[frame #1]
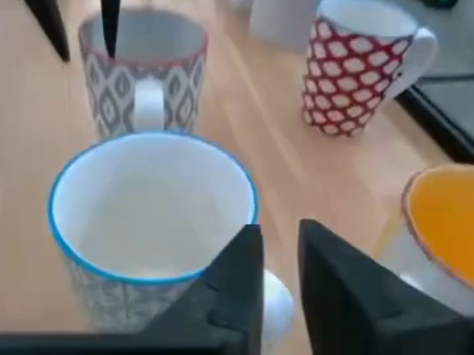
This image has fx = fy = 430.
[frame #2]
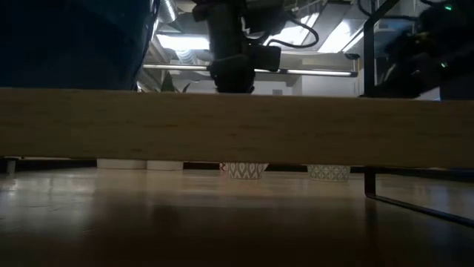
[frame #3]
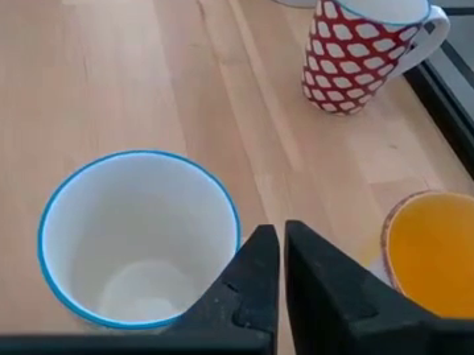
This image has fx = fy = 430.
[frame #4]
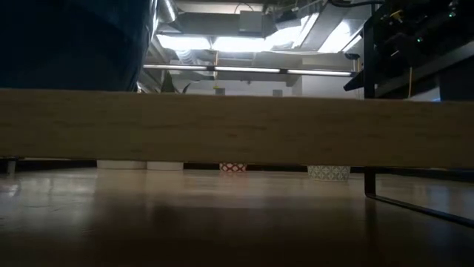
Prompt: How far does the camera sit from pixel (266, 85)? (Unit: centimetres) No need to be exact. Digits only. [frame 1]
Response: 45

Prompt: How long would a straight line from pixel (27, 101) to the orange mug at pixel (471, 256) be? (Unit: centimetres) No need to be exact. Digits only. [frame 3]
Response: 34

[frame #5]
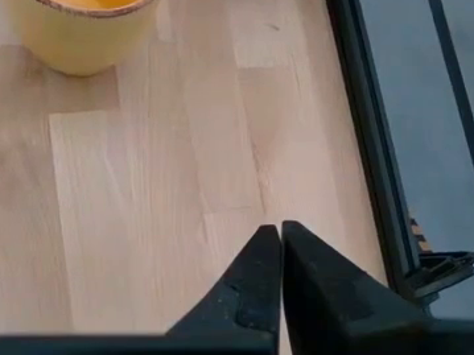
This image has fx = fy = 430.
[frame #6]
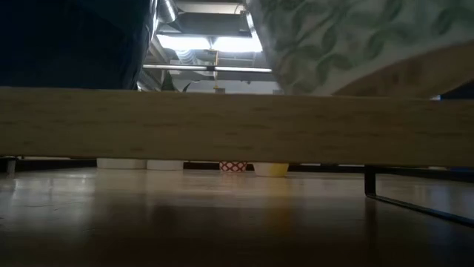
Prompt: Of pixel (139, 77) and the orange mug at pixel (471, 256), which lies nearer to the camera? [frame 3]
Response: orange mug at pixel (471, 256)

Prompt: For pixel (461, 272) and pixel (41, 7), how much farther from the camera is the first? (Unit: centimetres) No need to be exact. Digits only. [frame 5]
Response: 13

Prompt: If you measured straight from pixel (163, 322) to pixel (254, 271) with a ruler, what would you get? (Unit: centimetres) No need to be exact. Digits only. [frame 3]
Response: 10

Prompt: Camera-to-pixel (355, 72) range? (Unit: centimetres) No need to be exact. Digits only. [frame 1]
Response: 35

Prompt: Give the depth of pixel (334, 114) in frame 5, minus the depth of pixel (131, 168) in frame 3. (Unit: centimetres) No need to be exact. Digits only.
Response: 16

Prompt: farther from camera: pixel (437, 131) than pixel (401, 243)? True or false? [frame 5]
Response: True.

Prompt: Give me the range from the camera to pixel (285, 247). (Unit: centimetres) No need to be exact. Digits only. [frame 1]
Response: 30

